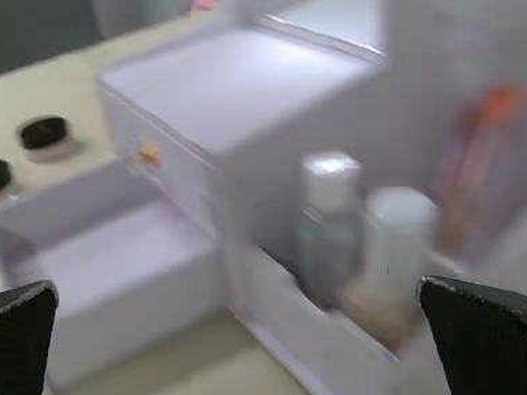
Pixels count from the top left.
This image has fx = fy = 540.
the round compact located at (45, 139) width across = 0.048 m.
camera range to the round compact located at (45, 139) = 0.535 m.
